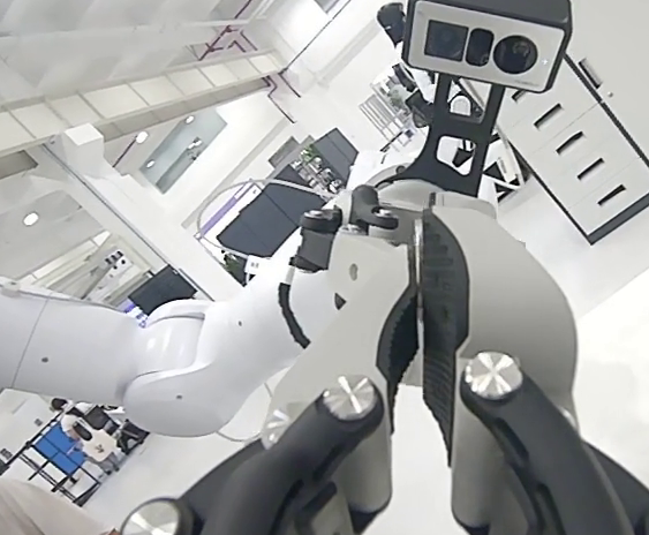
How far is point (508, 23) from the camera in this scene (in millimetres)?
209

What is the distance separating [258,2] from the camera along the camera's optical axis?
19.817ft

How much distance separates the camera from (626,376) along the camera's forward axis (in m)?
0.40

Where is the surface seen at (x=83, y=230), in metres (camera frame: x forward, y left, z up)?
(5.753, 2.343, 0.389)

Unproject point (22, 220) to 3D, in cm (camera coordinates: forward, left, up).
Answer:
(556.8, 284.1, 45.9)

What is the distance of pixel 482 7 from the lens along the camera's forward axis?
209mm

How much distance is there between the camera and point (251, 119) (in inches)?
232.73

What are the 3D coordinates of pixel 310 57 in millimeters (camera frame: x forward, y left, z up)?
(5733, 115, 2210)

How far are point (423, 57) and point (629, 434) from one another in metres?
0.29

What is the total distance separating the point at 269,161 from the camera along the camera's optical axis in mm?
5927

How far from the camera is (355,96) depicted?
5674 millimetres

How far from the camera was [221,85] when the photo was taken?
19.950 feet

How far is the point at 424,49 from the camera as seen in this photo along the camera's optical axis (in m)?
0.23
